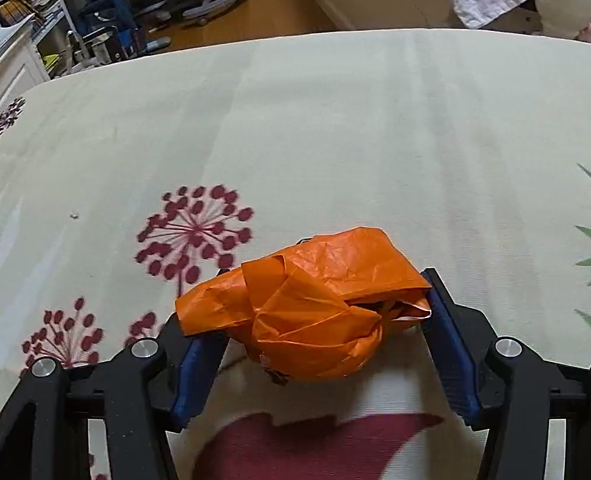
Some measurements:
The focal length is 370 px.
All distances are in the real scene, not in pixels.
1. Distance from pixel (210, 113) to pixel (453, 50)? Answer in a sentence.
The direct distance between pixel (453, 50) and pixel (210, 113) works out to 16.7 cm.
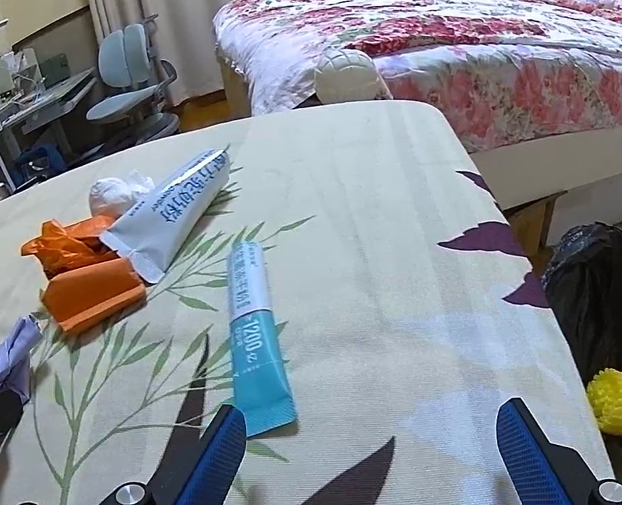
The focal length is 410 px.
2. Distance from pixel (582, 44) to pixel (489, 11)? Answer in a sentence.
The direct distance between pixel (489, 11) and pixel (582, 44) works out to 27.9 cm.
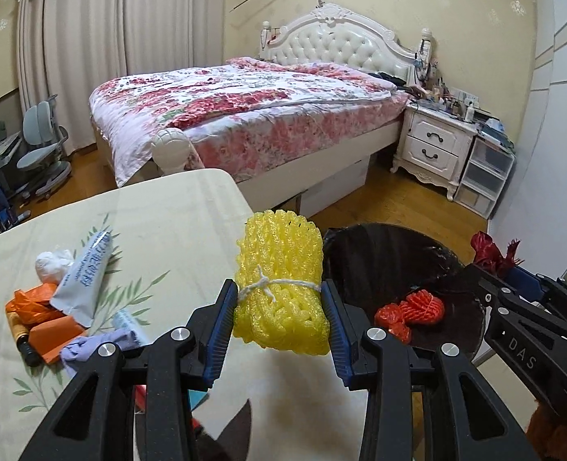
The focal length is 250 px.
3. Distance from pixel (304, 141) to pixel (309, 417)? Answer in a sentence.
The direct distance between pixel (309, 417) and pixel (304, 141) works out to 90.1 cm.
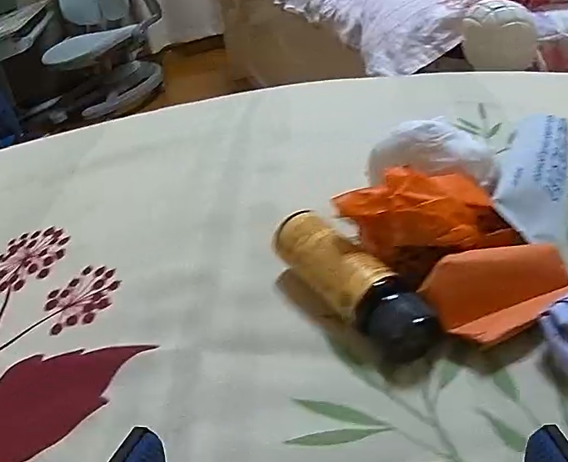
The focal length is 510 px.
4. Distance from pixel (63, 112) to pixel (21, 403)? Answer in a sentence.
The direct distance between pixel (21, 403) and pixel (63, 112) works out to 237.0 cm.
